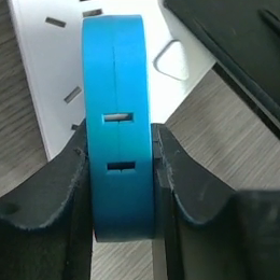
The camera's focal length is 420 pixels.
the blue plug near (114, 68) range from camera: 11.4 centimetres
width across the blue plug near (114, 68): 1.7 centimetres
the blue plug near (114, 68) real-world length: 6.5 centimetres
